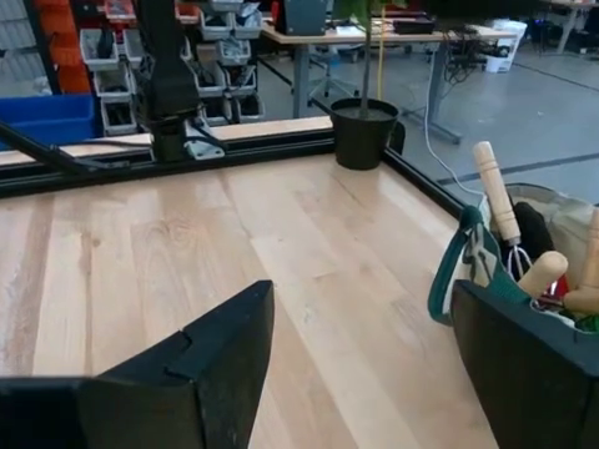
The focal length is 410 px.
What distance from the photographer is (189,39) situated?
6.951 feet

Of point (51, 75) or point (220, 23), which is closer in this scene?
point (220, 23)

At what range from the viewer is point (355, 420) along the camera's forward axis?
333mm

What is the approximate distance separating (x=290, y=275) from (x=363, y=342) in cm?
12.5

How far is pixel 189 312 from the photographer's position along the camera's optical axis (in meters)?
0.43

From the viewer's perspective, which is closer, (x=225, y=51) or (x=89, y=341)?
(x=89, y=341)

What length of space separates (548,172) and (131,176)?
9.525 feet

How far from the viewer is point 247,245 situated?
528mm

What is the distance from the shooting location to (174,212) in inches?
22.94

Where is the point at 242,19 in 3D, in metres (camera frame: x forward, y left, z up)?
(2.113, 0.291, 1.066)

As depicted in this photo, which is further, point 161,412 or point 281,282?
point 281,282

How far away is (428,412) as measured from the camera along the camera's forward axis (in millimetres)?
340

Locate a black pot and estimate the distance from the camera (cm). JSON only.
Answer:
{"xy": [365, 131], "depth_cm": 66.9}

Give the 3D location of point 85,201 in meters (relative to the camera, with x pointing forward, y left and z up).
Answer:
(0.599, 0.308, 0.033)

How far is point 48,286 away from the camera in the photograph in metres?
0.45

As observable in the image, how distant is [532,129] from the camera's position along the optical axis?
341.9 centimetres

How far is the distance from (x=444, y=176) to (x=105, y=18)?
82.32 inches

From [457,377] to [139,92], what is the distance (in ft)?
1.88
